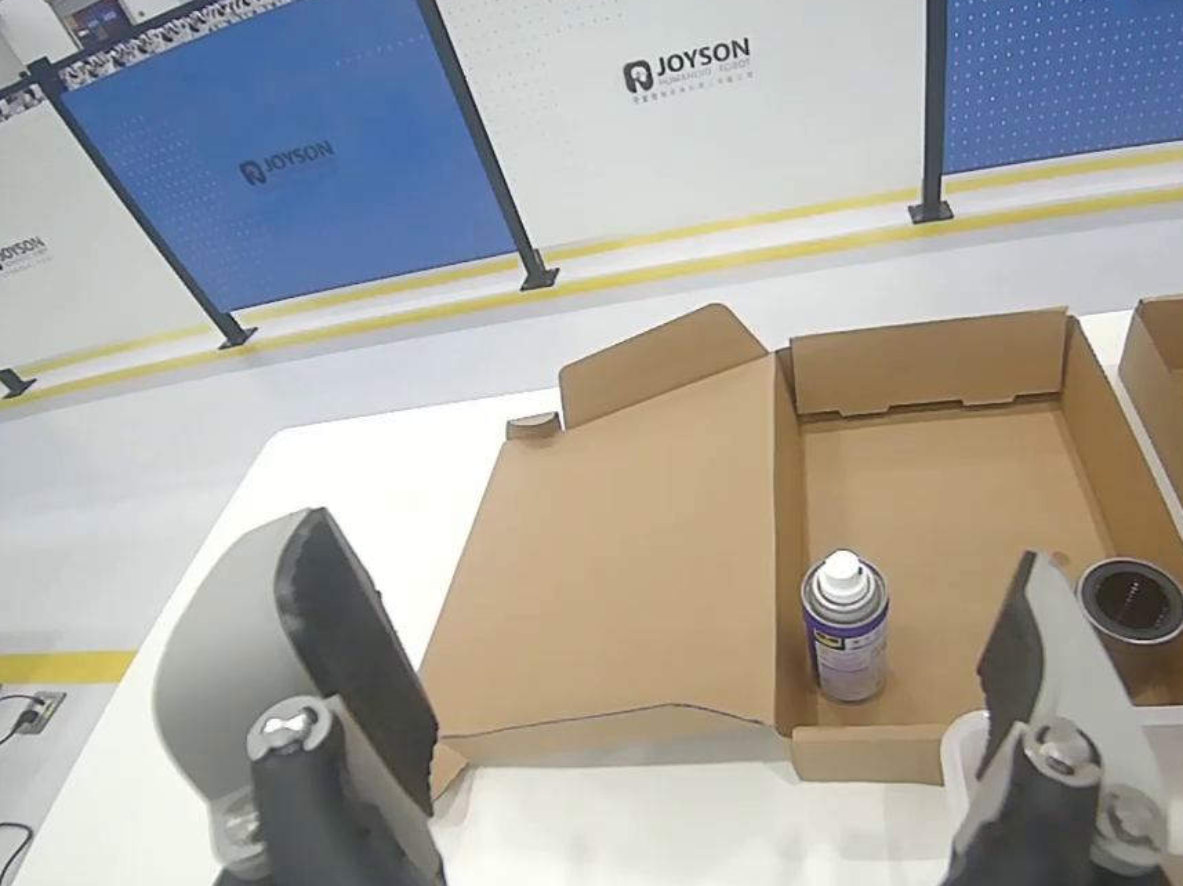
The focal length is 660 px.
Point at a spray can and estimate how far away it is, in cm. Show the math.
Location: (844, 594)
Opposite edges: (805, 625), (886, 625)
Span in the image = 886 - 805 = 81 px
Actual span ~ 4.0 cm
Distance = focal length * actual span / span in the image = 660 * 4.0 / 81 = 32.6 cm
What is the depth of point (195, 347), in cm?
286.8
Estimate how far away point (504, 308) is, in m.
2.419
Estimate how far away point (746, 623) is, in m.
0.372
